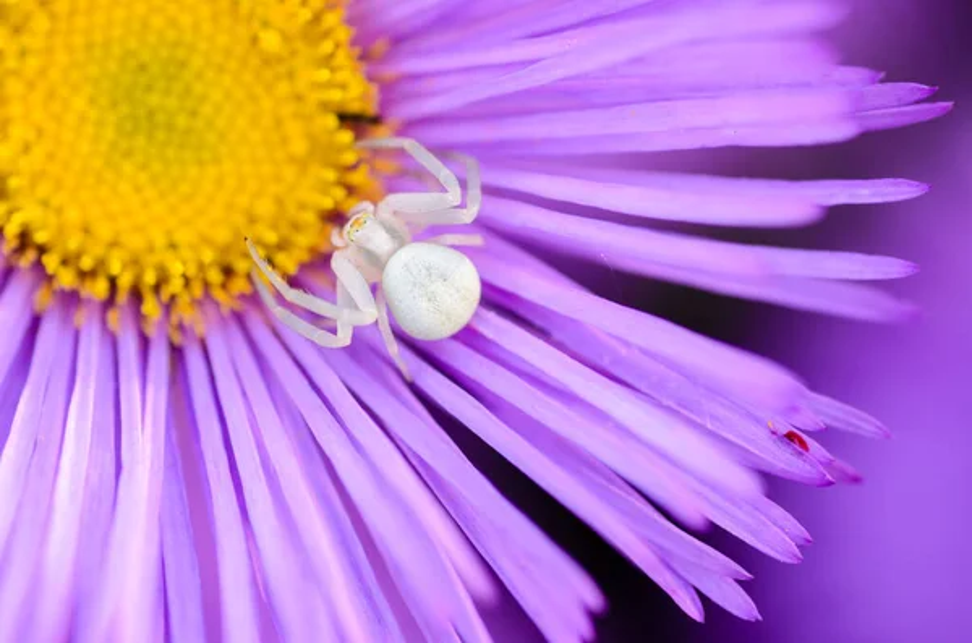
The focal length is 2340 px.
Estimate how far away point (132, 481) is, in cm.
11.7
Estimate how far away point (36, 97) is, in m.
0.121
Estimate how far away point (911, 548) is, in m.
0.137
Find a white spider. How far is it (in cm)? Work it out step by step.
Position in the image: (394, 263)
Edge pixels: (303, 336), (481, 193)
Size in pixels = √((481 - 303)² + (336 - 193)²) = 228 px
Actual size ≈ 1.2 cm
Distance = focal length · actual size / size in pixels = 2340 · 1.2 / 228 = 12.3 cm
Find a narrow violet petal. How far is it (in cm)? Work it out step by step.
Position in the image: (645, 119)
Edge pixels: (412, 135), (849, 102)
Size in pixels = √((849 - 412)² + (135 - 102)²) = 438 px
Actual size ≈ 2.2 cm
Distance = focal length · actual size / size in pixels = 2340 · 2.2 / 438 = 11.8 cm
